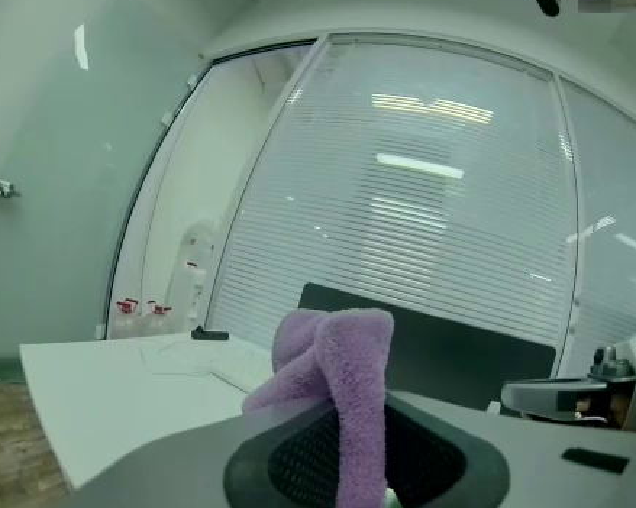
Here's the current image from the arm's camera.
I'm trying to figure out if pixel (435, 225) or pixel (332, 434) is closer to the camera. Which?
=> pixel (332, 434)
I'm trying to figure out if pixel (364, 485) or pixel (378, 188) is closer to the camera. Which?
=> pixel (364, 485)
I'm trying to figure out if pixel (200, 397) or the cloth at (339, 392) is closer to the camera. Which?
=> the cloth at (339, 392)
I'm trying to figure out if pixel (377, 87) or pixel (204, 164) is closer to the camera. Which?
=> pixel (377, 87)
